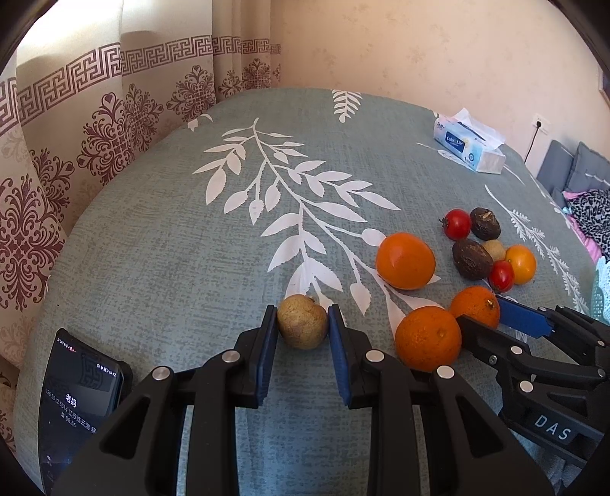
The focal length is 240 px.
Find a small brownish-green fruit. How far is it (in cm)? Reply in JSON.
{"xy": [301, 319], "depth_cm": 10.6}
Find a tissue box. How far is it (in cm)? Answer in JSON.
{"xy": [452, 133], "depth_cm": 30.6}
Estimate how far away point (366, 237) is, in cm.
18.0
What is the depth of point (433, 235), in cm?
18.8
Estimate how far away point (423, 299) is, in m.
0.145
